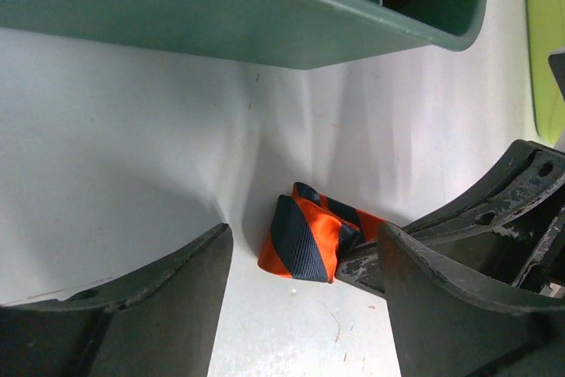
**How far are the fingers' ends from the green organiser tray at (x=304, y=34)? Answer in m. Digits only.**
0.079

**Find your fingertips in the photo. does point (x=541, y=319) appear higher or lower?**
lower

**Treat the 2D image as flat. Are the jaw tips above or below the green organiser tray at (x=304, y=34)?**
below

